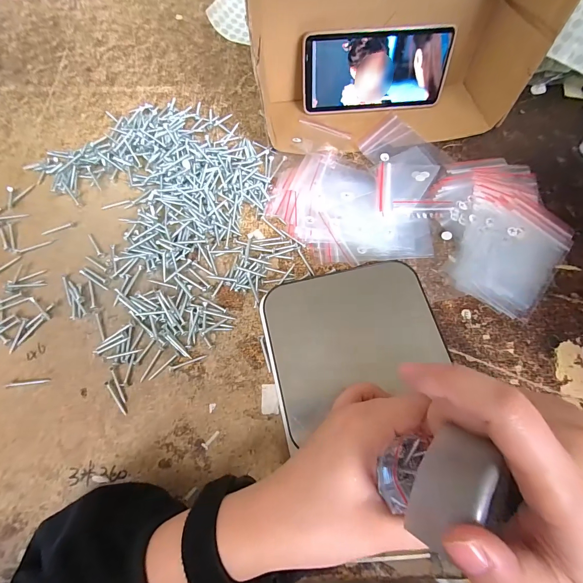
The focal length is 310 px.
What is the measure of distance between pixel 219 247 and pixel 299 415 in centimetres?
18.3

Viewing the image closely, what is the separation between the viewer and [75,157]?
1.158 ft

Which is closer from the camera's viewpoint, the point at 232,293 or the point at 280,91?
the point at 232,293

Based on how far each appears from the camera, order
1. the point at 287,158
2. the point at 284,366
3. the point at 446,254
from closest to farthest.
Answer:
the point at 284,366 < the point at 446,254 < the point at 287,158

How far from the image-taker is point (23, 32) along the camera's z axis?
1.456 feet

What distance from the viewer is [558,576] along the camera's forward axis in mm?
118

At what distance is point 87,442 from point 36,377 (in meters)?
0.079

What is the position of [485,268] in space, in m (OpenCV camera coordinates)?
(0.195, -0.024, 0.315)

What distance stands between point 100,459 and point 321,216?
0.294m

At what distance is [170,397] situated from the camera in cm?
27.5

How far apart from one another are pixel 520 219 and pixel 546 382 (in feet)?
0.539

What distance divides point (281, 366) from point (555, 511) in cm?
17.5

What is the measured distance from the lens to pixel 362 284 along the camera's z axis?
0.939 feet

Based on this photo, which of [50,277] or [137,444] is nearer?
[137,444]

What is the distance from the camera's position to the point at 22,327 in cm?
29.4

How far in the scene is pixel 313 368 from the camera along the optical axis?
0.851 feet

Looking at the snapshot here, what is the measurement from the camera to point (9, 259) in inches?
12.57

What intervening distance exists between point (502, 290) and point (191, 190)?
33.4 centimetres

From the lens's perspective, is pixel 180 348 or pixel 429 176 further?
pixel 429 176

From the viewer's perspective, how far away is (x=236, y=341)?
0.293 m

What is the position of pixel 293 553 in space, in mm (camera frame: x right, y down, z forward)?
(1, 131, 156)

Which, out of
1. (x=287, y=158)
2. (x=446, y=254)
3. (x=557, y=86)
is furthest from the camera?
(x=557, y=86)

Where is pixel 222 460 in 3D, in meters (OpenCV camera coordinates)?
(-0.057, 0.139, 0.258)
